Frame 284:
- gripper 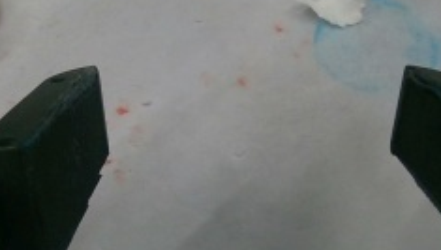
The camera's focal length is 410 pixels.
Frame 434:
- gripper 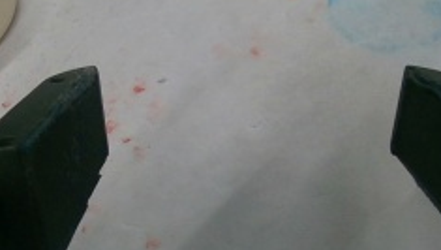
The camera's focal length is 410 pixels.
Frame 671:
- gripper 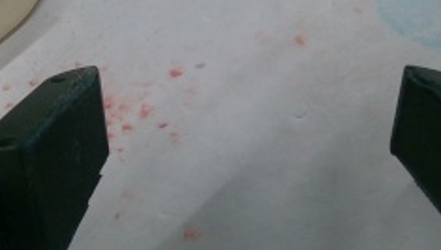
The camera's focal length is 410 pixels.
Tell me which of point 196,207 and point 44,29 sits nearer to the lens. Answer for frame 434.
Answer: Point 196,207
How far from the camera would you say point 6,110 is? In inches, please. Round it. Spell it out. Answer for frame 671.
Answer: Six inches
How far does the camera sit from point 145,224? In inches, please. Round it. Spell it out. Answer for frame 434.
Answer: Five inches
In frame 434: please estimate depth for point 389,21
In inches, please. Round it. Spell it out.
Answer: Five inches
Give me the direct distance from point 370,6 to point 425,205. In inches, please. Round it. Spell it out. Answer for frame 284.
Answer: Three inches
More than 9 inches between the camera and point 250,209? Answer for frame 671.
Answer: No
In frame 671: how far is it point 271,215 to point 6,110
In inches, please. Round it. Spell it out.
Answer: Four inches
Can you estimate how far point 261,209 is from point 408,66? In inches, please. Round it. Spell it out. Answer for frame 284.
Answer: Two inches
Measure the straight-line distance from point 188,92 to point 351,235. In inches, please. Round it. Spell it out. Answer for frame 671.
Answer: Three inches
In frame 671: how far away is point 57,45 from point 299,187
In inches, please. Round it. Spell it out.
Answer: Five inches
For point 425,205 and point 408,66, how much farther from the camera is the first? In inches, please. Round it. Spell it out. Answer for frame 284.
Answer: One inch
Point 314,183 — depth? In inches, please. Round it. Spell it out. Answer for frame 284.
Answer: Five inches
